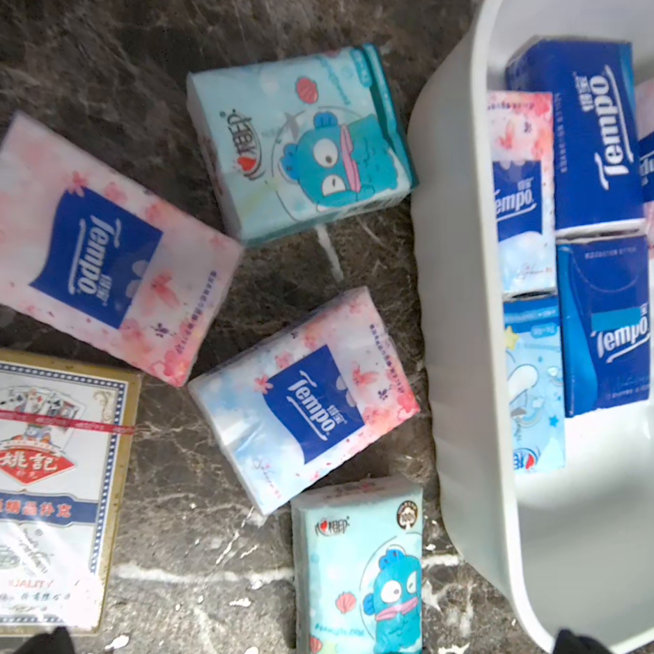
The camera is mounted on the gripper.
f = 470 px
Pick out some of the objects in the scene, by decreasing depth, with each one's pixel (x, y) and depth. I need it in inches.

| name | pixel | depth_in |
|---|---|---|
| blue white tissue pack | [604, 283] | 8.2 |
| blue white tissue pack | [598, 180] | 7.9 |
| light blue tissue pack | [533, 334] | 7.8 |
| pink tissue pack | [286, 411] | 6.6 |
| light blue tissue pack | [295, 145] | 6.4 |

